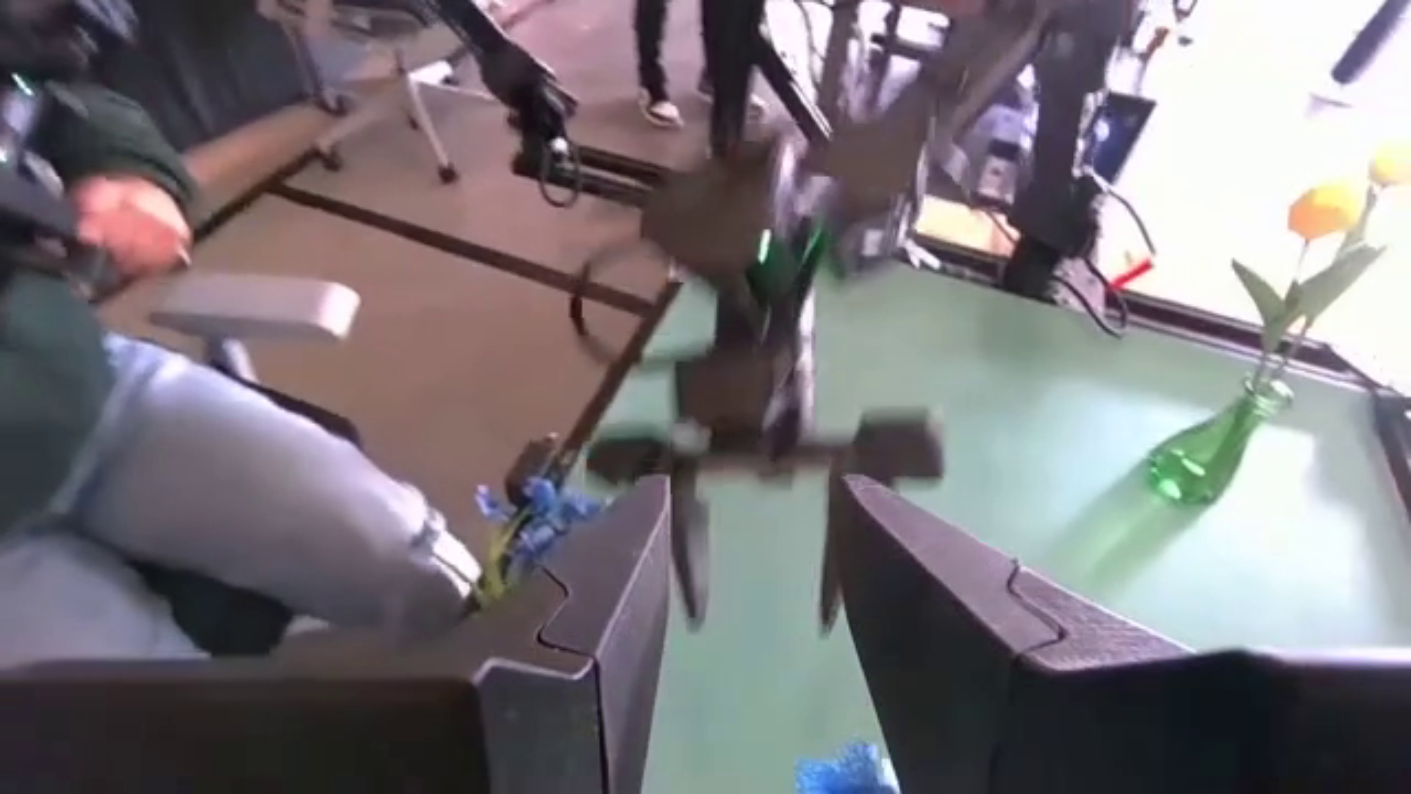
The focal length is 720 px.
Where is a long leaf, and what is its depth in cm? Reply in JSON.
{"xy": [1326, 285], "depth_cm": 49.0}
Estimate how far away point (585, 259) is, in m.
2.224
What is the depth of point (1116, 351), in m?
0.782
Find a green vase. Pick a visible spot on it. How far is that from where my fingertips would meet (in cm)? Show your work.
Where the fingertips would meet: pixel (772, 514), depth: about 10.9 cm
Green vase: pixel (1193, 462), depth: about 63.1 cm
Forward = object depth - fingertip depth = 63.1 - 10.9 = 52.2 cm
Right of the fingertips: about 42.6 cm
Down from the fingertips: about 4.4 cm
Straight-line distance = sqrt(forward^2 + right^2 + down^2) = sqrt(52.2^2 + 42.6^2 + 4.4^2) = 67.5 cm
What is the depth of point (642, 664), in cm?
7.5
